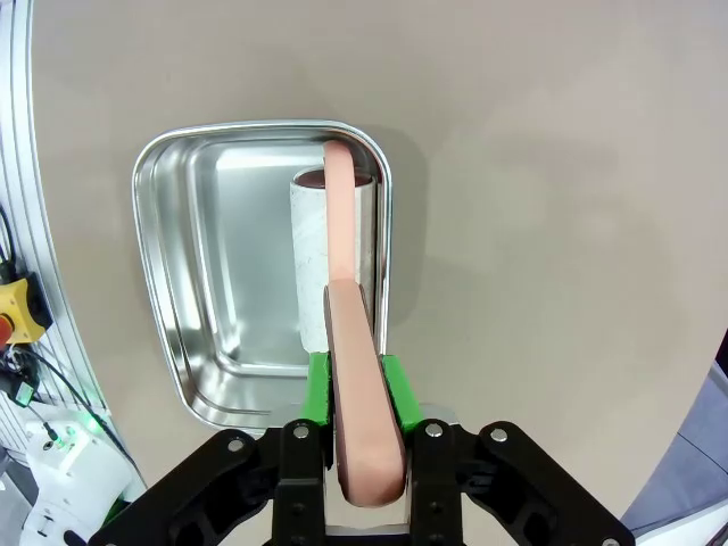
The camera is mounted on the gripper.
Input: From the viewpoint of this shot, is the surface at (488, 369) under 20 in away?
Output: Yes.
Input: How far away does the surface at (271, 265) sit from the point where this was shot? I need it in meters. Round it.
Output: 0.26 m.
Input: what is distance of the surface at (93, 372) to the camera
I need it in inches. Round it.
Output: 12 in.
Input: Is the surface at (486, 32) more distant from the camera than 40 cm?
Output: No.
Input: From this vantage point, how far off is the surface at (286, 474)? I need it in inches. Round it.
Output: 3 in.
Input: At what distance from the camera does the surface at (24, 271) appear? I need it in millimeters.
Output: 414 mm.
